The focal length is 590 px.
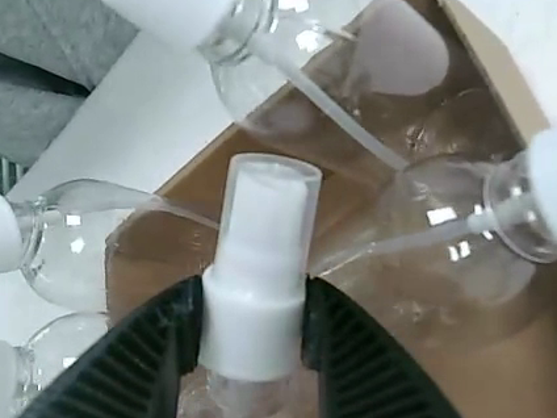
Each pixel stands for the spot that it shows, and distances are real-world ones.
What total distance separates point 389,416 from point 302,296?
44 millimetres

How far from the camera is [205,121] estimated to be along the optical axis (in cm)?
32.0

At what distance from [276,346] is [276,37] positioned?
67 mm

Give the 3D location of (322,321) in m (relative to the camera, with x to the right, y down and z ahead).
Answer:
(0.009, 0.024, 0.124)

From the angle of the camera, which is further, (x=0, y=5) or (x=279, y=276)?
(x=0, y=5)

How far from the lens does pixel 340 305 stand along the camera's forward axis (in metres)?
0.130

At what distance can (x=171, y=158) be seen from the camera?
1.092 feet

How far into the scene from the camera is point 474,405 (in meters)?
0.180

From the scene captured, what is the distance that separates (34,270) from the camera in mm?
177

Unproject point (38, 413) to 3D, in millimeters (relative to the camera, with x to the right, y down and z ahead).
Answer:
(-38, 32, 92)

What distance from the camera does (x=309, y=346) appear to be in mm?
129

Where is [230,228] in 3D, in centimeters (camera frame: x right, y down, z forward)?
(-1.1, 0.4, 13.0)

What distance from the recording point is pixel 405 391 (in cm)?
10.1

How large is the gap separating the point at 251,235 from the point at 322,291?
0.89 inches

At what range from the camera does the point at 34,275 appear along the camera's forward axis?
0.178 meters

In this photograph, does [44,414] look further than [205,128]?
No

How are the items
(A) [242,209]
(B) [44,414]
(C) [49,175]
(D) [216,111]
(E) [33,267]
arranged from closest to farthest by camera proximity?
(B) [44,414], (A) [242,209], (E) [33,267], (D) [216,111], (C) [49,175]

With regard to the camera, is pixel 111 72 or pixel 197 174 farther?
pixel 111 72

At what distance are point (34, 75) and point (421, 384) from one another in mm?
403

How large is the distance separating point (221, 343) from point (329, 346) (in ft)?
0.091

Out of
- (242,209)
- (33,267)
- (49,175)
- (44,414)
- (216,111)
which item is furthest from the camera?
(49,175)

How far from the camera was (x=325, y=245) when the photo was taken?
0.235m

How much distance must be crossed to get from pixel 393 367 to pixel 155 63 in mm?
312
